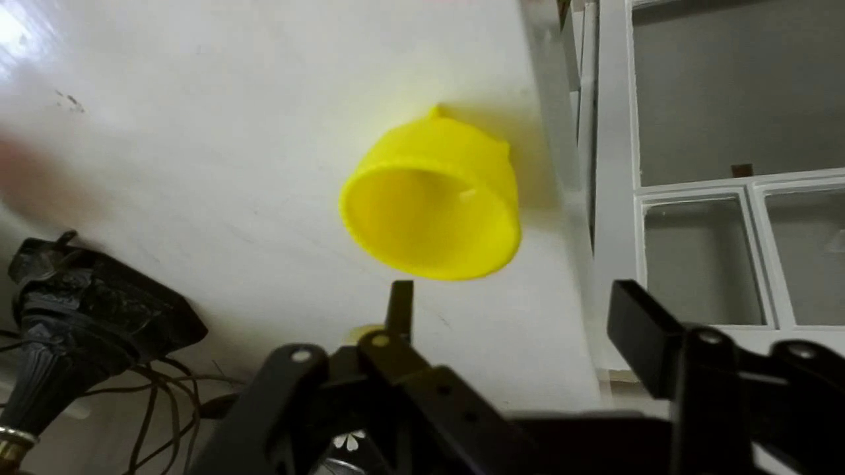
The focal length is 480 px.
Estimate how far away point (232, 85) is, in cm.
16.9
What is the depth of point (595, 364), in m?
0.29
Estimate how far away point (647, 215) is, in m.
0.66
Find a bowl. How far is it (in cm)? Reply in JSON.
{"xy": [429, 204], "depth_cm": 17.9}
